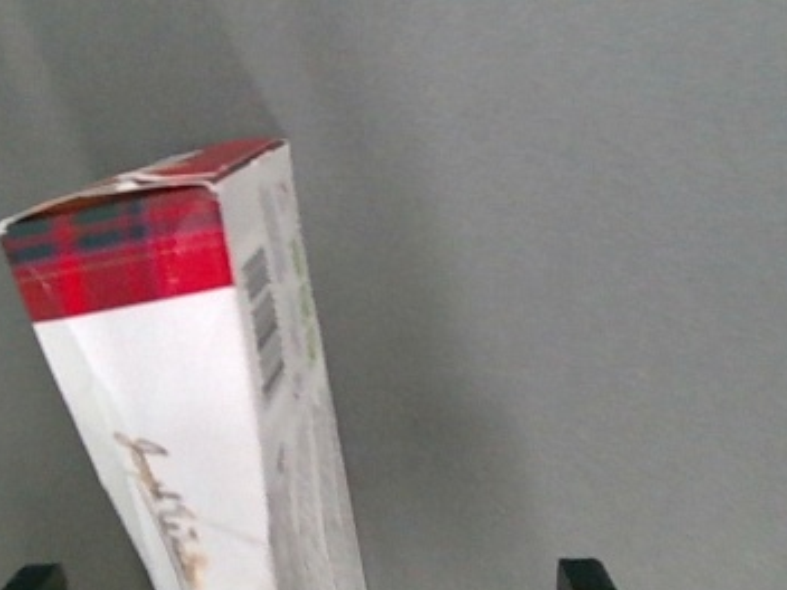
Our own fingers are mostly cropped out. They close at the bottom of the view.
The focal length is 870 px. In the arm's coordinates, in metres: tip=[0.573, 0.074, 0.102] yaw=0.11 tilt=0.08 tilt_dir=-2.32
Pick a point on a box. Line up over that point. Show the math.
Box: pixel (220, 419)
Spot straight below the gripper: (331, 468)
Error right in the picture ≈ -0.015 m
Error up in the picture ≈ 0.031 m
Picture right, in the arm's axes = (cos(yaw), sin(yaw)) = (cos(0.11), sin(0.11)) = (0.994, 0.110)
Picture up, in the arm's axes = (-sin(yaw), cos(yaw)) = (-0.110, 0.994)
Move = error right × picture right + error up × picture up = -0.015 × (0.994, 0.110) + 0.031 × (-0.110, 0.994) = (-0.018, 0.029) m
Goal = tip + move = (0.573, 0.074) + (-0.018, 0.029) = (0.555, 0.103) m
Distance to move = √((-0.018)² + 0.029²) = 0.034 m
Lined up before the move (within 0.02 m)? 0.034 ≥ 0.02, so no
